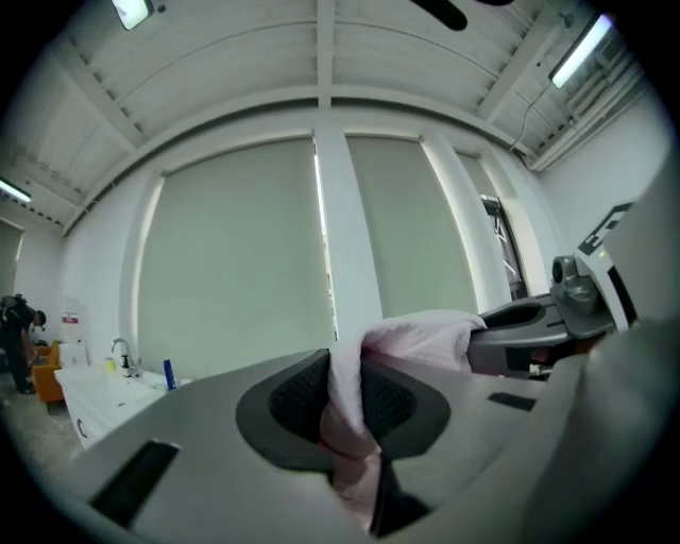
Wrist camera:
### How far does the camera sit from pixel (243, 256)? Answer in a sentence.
From the viewpoint of this photo, pixel (243, 256) is 88.9 centimetres away.

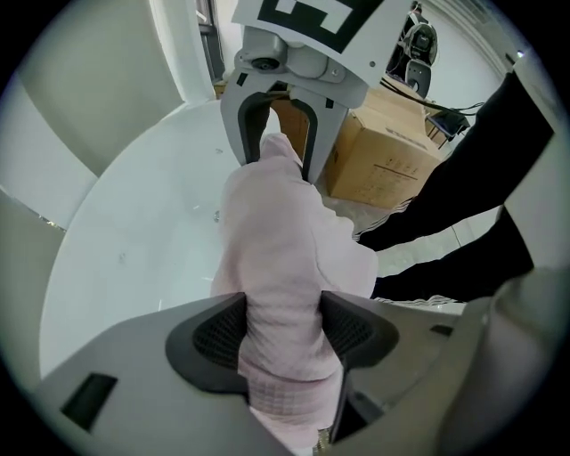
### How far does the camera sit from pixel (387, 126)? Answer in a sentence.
From the viewpoint of this photo, pixel (387, 126) is 40.6 centimetres away.

